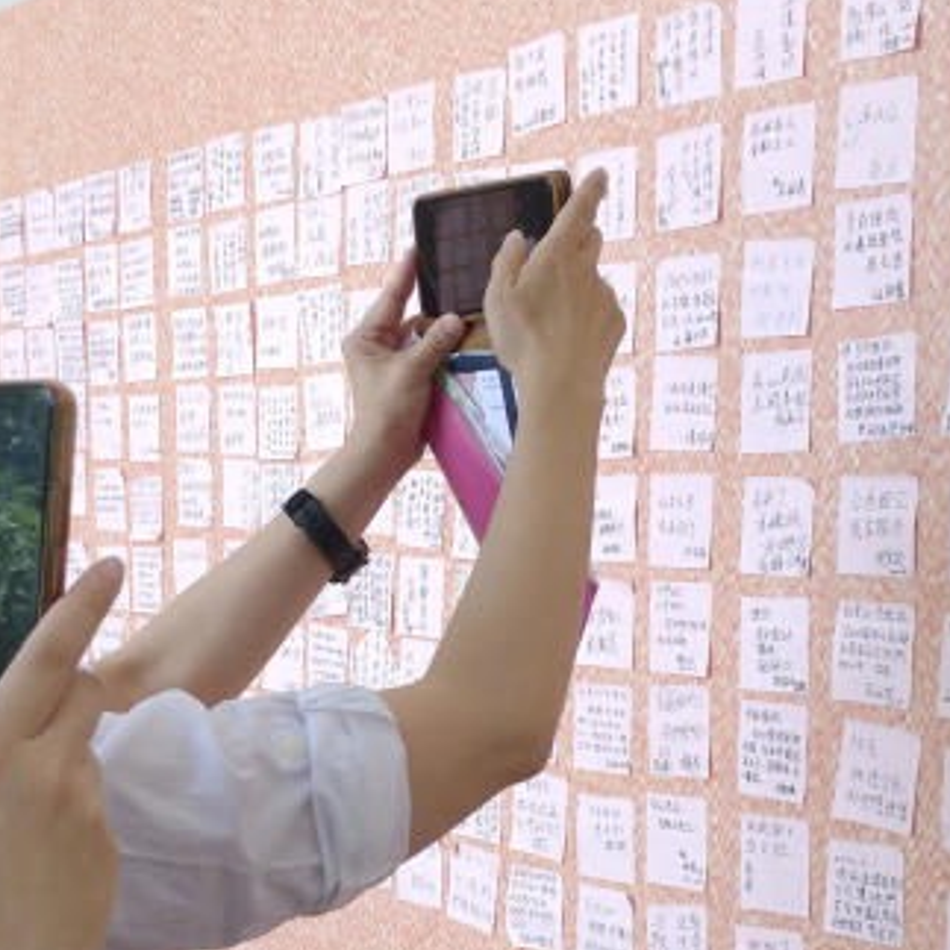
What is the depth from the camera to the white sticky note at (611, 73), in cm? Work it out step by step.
Edge pixels: (607, 19), (607, 115)
True size across the view: about 6.7 cm
Apparent size = 115 - 19 = 96 px
Focal length: about 1760 px
Depth = focal length * true size / apparent size = 1760 * 6.7 / 96 = 122.8 cm
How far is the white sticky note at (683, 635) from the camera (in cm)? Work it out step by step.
Edge pixels: (680, 581), (679, 677)
True size across the view: about 6.6 cm
Apparent size = sqrt((680 - 679)^2 + (677 - 581)^2) = 96 px
Depth = focal length * true size / apparent size = 1760 * 6.6 / 96 = 121.0 cm
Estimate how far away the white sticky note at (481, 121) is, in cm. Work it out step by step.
Edge pixels: (477, 70), (477, 162)
True size across the view: about 7.1 cm
Apparent size = 162 - 70 = 92 px
Depth = focal length * true size / apparent size = 1760 * 7.1 / 92 = 135.8 cm
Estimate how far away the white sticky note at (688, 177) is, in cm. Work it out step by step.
Edge pixels: (688, 128), (686, 228)
True size across the view: about 6.7 cm
Apparent size = sqrt((688 - 686)^2 + (228 - 128)^2) = 100 px
Depth = focal length * true size / apparent size = 1760 * 6.7 / 100 = 117.9 cm
